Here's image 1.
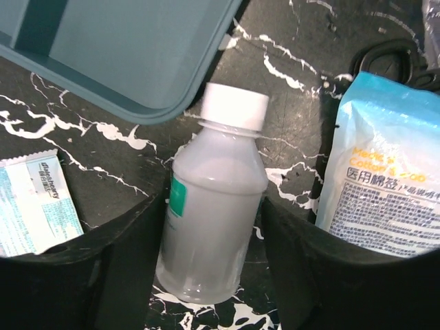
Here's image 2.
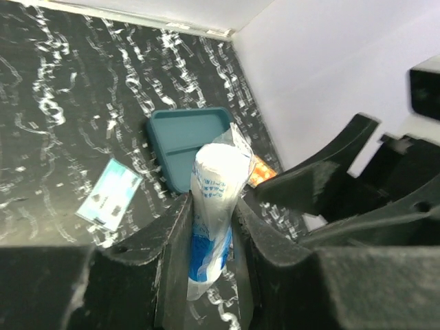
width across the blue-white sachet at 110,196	58 millimetres
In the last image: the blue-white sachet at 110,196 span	100 millimetres
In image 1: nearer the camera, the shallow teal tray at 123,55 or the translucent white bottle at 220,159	the translucent white bottle
